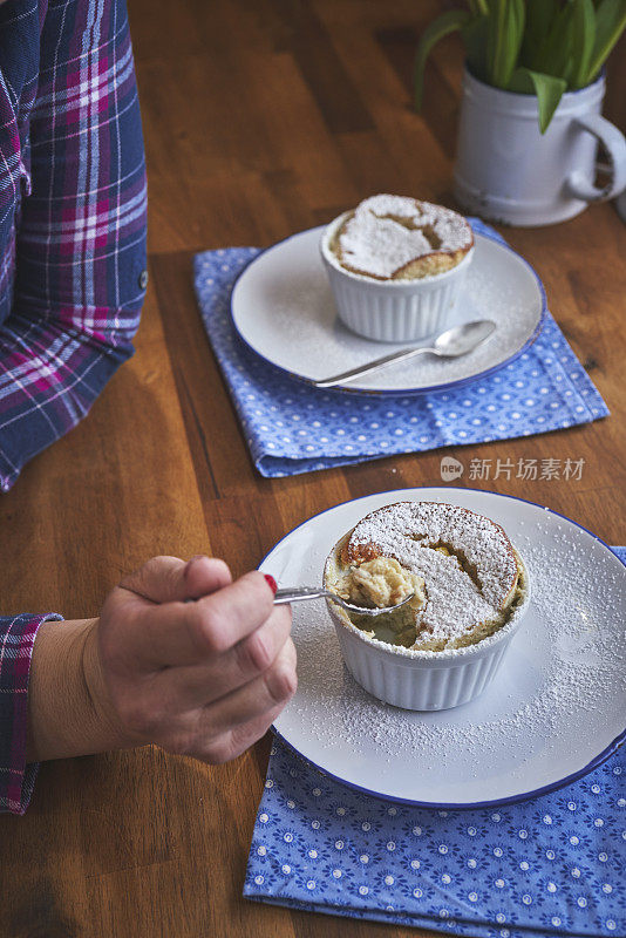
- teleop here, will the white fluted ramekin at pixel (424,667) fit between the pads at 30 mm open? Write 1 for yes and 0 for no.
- 0
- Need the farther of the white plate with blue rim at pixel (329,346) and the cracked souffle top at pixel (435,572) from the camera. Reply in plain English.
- In this photo, of the white plate with blue rim at pixel (329,346) and the cracked souffle top at pixel (435,572), the more distant one is the white plate with blue rim.
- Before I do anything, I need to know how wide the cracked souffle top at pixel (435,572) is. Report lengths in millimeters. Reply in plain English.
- For the cracked souffle top at pixel (435,572), the width is 90 mm.
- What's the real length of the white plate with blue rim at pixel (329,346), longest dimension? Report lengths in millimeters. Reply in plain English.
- The length of the white plate with blue rim at pixel (329,346) is about 193 mm.
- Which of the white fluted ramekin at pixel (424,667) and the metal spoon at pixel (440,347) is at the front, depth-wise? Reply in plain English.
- The nearer to the camera, of the white fluted ramekin at pixel (424,667) and the metal spoon at pixel (440,347), is the white fluted ramekin.
